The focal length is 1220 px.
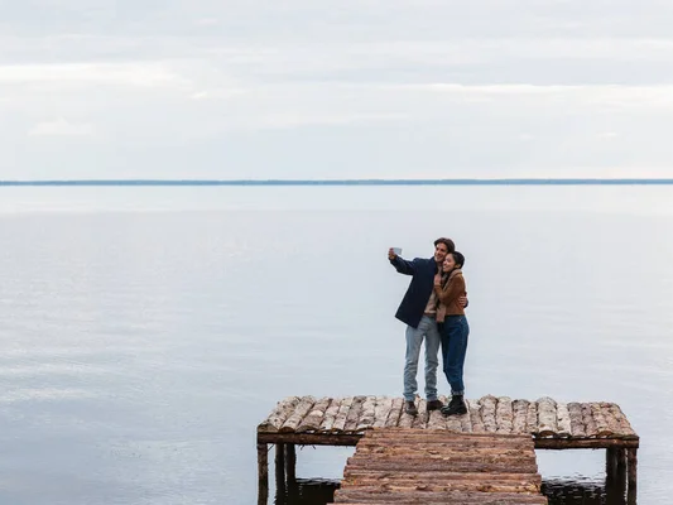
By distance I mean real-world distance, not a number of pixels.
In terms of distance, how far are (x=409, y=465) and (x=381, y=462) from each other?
1.20ft

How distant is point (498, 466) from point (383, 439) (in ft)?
6.44

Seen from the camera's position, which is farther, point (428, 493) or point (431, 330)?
point (431, 330)

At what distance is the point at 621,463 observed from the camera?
21.7 meters

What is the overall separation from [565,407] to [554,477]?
148 inches

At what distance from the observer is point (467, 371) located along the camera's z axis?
1430 inches

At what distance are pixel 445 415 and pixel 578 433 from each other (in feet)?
6.95

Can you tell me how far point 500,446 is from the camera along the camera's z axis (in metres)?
17.2

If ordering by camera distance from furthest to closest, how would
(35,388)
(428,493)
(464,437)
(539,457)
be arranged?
(35,388), (539,457), (464,437), (428,493)

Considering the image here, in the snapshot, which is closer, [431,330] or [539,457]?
[431,330]

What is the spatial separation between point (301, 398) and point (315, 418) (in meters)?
1.79

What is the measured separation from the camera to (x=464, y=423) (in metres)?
18.7

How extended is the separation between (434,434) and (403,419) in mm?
1205

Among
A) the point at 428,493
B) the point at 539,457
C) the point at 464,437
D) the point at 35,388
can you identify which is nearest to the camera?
the point at 428,493

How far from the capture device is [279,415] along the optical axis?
19070 mm

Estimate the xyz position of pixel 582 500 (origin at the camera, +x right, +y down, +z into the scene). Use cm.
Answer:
(435, 439, 2167)

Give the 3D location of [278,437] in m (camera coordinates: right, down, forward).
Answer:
(-0.88, 2.80, 18.48)

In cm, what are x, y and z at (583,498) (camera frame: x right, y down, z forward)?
(441, 438, 2185)

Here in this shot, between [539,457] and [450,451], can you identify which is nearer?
[450,451]

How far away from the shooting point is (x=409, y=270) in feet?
58.9

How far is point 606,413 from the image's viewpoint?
64.4 feet

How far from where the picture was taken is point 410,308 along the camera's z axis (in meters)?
18.3

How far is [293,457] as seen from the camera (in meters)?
22.5
